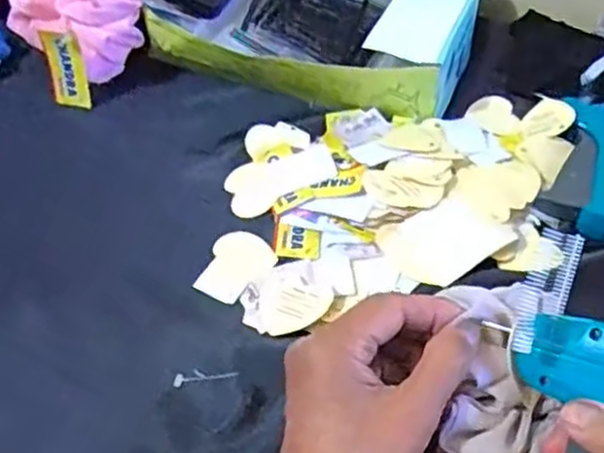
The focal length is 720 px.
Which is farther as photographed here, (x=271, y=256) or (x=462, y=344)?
(x=271, y=256)

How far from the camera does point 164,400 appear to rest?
406mm

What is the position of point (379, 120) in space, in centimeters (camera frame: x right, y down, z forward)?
(5.9, -7.9, 54.2)

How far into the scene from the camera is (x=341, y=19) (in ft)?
1.94

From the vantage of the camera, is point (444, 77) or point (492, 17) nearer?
point (444, 77)

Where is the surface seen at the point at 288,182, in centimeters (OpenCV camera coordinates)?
(-0.9, -3.0, 50.1)

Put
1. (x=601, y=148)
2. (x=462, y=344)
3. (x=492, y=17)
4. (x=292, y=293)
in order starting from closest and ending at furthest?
1. (x=462, y=344)
2. (x=292, y=293)
3. (x=601, y=148)
4. (x=492, y=17)

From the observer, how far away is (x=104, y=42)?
0.56m

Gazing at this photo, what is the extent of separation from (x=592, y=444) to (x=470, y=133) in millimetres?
290

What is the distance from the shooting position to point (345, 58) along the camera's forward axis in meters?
0.57

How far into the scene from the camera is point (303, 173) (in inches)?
19.81

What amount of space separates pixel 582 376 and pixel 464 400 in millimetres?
55

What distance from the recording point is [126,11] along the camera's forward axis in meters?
0.56

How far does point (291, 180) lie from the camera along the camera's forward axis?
502mm

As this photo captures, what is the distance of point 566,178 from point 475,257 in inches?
4.06

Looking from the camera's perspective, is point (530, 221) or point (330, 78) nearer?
point (530, 221)

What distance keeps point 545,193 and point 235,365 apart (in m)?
0.24

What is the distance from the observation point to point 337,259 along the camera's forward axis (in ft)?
1.50

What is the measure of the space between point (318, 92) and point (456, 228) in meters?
0.17

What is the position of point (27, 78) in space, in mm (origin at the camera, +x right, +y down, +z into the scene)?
(-217, -117, 599)

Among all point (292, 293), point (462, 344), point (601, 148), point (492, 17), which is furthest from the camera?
point (492, 17)

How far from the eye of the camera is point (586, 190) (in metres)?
0.49

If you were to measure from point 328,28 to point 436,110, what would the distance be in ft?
0.37
